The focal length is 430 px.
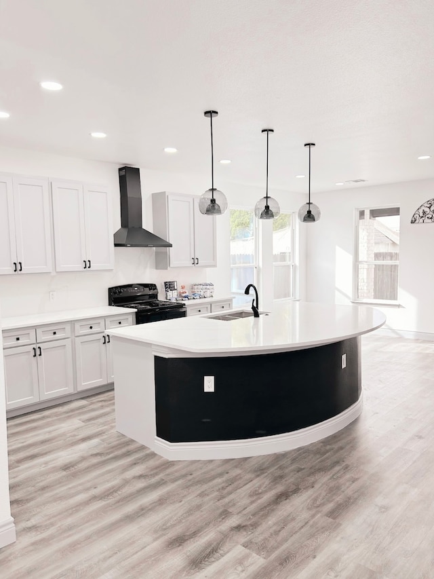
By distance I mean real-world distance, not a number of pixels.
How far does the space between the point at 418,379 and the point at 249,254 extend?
3.63 m

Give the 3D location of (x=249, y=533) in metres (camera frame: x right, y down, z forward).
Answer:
(0.18, 1.35, 2.39)

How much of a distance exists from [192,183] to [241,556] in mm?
5350

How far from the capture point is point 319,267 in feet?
28.9

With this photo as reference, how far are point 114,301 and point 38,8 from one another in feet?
12.6

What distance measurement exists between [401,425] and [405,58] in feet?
9.57

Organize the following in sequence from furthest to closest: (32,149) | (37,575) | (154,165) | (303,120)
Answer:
(154,165) > (32,149) > (303,120) > (37,575)

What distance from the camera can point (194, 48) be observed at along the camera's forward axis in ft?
8.02

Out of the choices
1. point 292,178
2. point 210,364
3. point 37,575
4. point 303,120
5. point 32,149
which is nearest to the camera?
point 37,575

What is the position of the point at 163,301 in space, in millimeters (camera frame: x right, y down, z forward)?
(-742, 159, 5961)

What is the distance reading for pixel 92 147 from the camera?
4645 mm

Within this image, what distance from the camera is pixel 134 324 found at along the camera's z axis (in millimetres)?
5137

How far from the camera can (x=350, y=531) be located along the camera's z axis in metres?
2.39

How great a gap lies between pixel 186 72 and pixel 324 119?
60.3 inches

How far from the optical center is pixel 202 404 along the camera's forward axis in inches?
127

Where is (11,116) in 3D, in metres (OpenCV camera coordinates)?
(-1.69, -1.42, 3.56)

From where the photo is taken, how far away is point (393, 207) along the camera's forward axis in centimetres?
771

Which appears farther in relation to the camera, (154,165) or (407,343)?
(407,343)

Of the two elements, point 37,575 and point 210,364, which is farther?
point 210,364

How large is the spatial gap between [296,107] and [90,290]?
3.26m

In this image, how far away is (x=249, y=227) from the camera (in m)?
7.75

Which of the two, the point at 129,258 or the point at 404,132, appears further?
the point at 129,258

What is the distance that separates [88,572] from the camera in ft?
6.91
